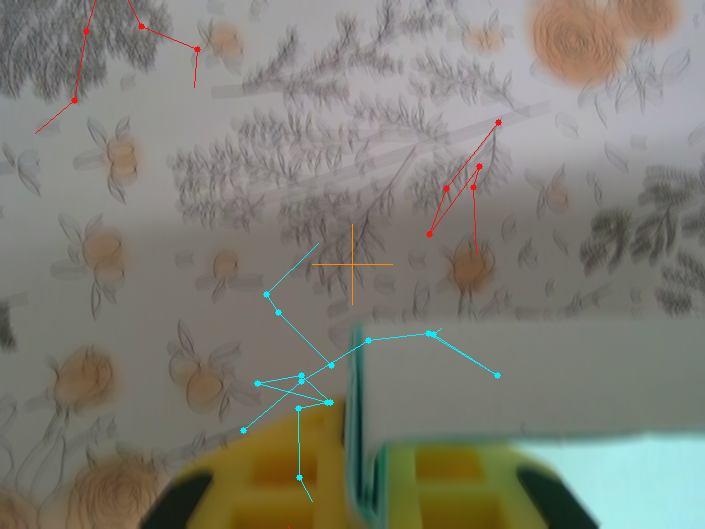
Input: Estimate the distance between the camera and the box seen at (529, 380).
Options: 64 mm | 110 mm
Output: 64 mm
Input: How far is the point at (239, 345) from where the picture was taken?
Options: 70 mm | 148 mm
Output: 148 mm
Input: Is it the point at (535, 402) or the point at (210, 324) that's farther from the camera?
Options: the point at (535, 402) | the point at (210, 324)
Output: the point at (210, 324)
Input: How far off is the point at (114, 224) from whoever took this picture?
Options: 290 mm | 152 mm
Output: 152 mm
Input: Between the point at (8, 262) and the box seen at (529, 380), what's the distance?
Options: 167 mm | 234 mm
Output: 167 mm
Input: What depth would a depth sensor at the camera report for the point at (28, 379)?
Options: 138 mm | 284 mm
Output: 138 mm
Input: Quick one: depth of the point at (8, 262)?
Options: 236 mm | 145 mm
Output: 145 mm
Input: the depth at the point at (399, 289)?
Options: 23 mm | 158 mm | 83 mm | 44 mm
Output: 158 mm
